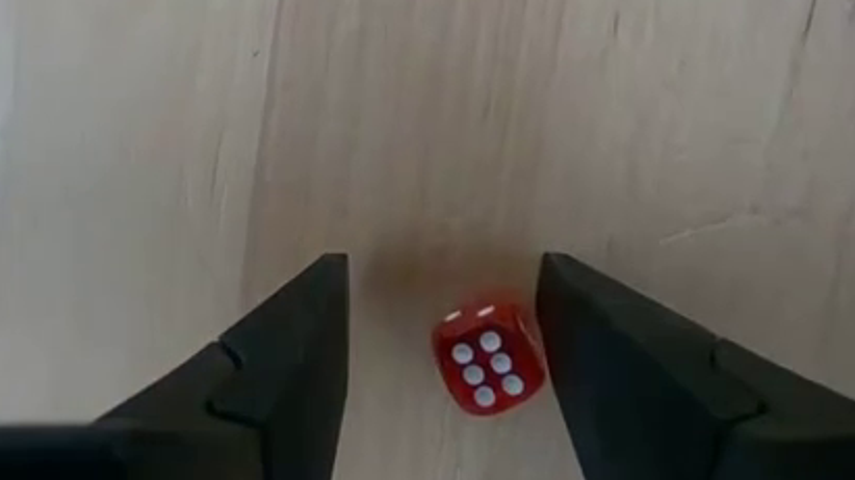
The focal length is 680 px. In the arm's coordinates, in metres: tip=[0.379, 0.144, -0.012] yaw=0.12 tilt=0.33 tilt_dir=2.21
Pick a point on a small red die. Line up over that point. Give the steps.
Small red die: pixel (487, 360)
Where the gripper would land: (455, 281)
Gap right in the picture ≈ 0.006 m
Gap up in the picture ≈ -0.011 m
Picture right, in the arm's axes = (cos(yaw), sin(yaw)) = (cos(0.12), sin(0.12)) = (0.993, 0.120)
Picture up, in the arm's axes = (-sin(yaw), cos(yaw)) = (-0.120, 0.993)
Move = gap right × picture right + gap up × picture up = 0.006 × (0.993, 0.120) + (-0.011) × (-0.120, 0.993) = (0.007, -0.010) m
New position = tip + move = (0.379, 0.144) + (0.007, -0.010) = (0.386, 0.134) m
Length of the move = √(0.007² + (-0.010)²) = 0.012 m
Lined up before moving (within 0.02 m)? 0.012 < 0.02, so yes
